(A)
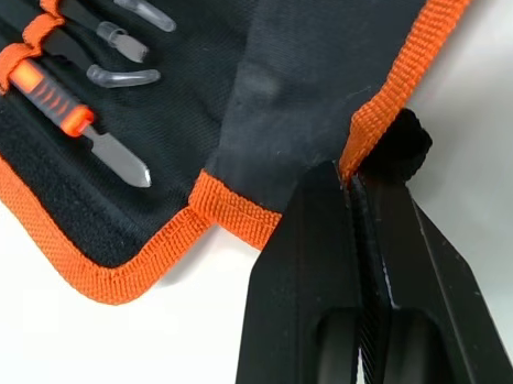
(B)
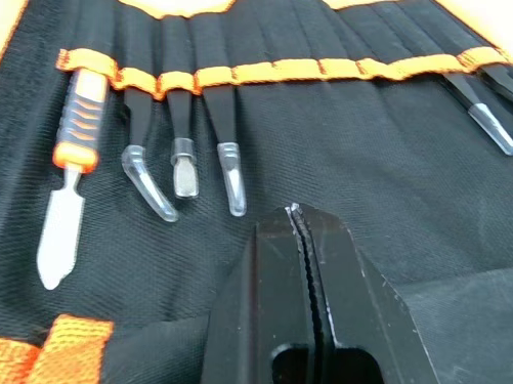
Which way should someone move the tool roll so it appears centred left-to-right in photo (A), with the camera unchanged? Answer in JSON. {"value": "right"}
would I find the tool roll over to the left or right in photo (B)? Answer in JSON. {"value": "right"}
